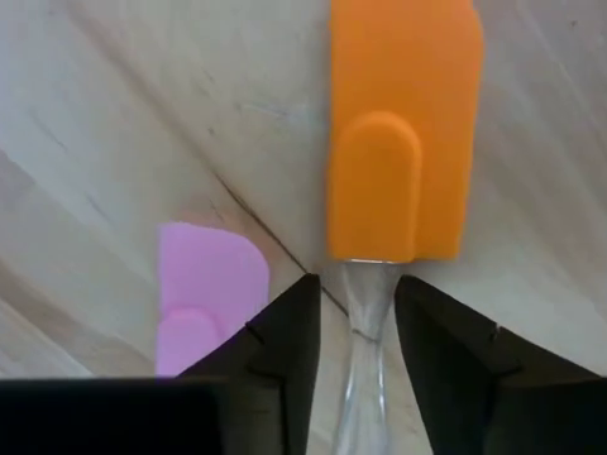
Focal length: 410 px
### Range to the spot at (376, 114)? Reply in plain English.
From where the picture was taken, the spot at (376, 114) is about 0.079 meters away.

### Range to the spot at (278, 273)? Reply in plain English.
From where the picture was taken, the spot at (278, 273) is about 0.107 meters away.

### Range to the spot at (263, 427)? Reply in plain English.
From where the picture was taken, the spot at (263, 427) is about 0.047 meters away.

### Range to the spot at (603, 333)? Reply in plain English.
From where the picture was taken, the spot at (603, 333) is about 0.097 meters away.

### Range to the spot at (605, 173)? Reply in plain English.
From where the picture was taken, the spot at (605, 173) is about 0.083 meters away.

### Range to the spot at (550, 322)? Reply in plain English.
From where the picture was taken, the spot at (550, 322) is about 0.098 meters away.

